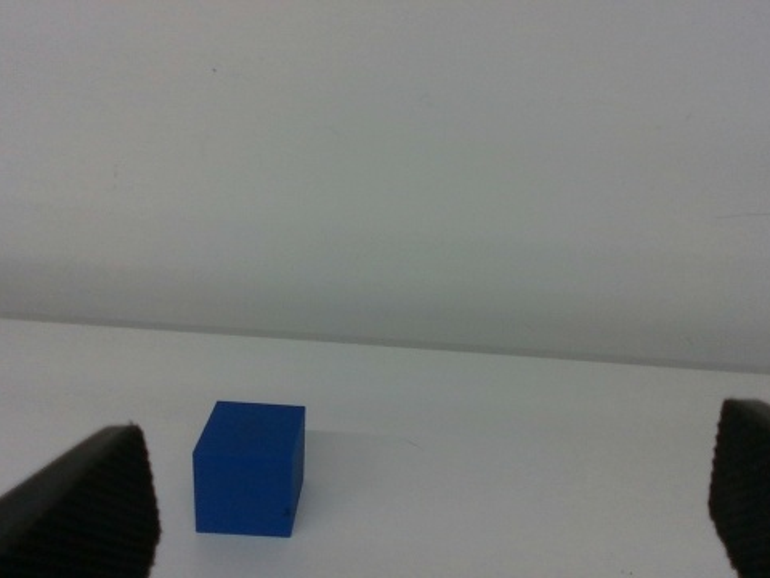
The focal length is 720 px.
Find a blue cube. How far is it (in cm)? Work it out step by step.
Pixel: (251, 448)
Edge pixels: (244, 533), (251, 403)
Apparent size = sqrt((251 - 244)^2 + (533 - 403)^2) = 130 px
True size: about 7.0 cm
Depth = focal length * true size / apparent size = 720 * 7.0 / 130 = 38.8 cm
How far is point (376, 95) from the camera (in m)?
0.583
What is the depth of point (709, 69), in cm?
57.6
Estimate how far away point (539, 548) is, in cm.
39.8
